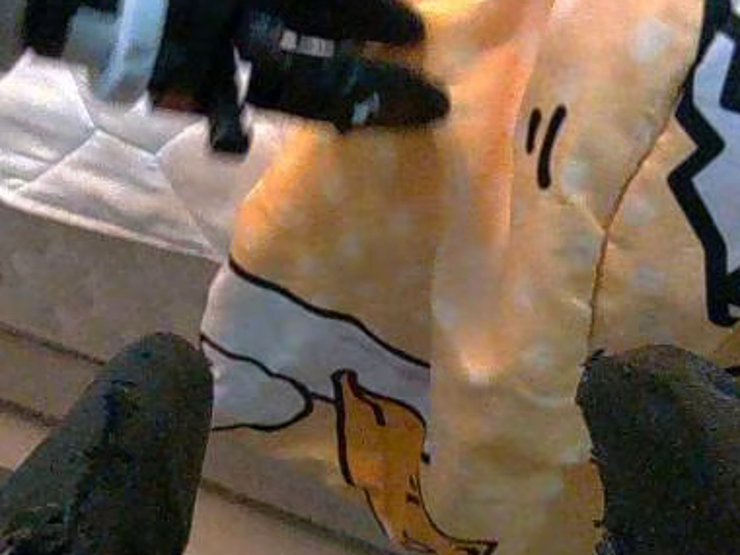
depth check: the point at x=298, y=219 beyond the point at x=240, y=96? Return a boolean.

true

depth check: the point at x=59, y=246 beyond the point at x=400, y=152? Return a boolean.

true

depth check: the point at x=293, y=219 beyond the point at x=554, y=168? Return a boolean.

true

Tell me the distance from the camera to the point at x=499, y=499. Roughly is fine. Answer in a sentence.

The point at x=499, y=499 sits about 33 cm away.

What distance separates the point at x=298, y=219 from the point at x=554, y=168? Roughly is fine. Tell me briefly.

~14 cm

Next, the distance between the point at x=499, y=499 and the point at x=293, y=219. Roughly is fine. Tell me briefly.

Roughly 15 cm in a straight line.

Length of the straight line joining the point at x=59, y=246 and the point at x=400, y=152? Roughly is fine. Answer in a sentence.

My estimate is 29 cm.

